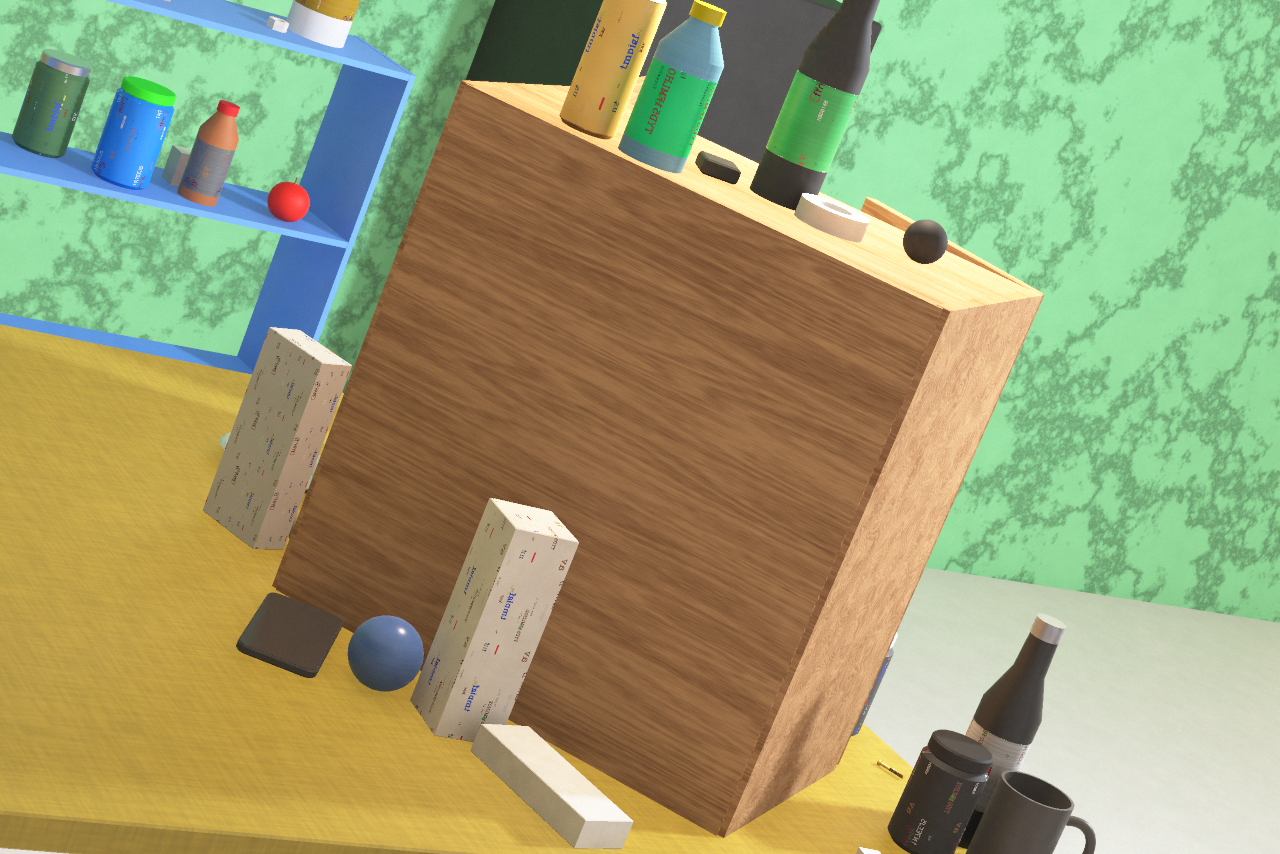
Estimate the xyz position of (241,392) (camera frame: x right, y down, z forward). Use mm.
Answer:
(-447, -39, 3117)

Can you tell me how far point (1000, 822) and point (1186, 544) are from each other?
4727 mm

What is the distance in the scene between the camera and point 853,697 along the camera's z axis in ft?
8.619

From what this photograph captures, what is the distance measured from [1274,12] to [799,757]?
437.1 cm

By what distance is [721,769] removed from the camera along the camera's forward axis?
2419mm

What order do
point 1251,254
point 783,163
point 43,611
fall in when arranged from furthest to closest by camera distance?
point 1251,254, point 783,163, point 43,611

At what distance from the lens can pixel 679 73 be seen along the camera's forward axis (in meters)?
2.398

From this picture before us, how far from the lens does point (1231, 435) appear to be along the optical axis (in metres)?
7.072

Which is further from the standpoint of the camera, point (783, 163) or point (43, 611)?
point (783, 163)

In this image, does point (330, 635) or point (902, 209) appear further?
point (902, 209)

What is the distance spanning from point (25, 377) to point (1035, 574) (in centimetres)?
434.7

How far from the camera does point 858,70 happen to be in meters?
2.459

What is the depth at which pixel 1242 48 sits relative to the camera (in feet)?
21.317

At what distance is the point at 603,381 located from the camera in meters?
2.430

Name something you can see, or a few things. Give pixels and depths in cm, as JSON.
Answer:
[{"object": "bottle", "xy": [676, 92], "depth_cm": 240.2}, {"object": "plug", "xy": [717, 167], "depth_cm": 248.5}]

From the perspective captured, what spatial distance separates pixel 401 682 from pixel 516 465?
21.8 centimetres

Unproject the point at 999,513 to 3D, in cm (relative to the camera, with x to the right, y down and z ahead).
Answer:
(87.1, 20.9, 672.8)

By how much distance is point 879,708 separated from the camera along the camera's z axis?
18.161ft
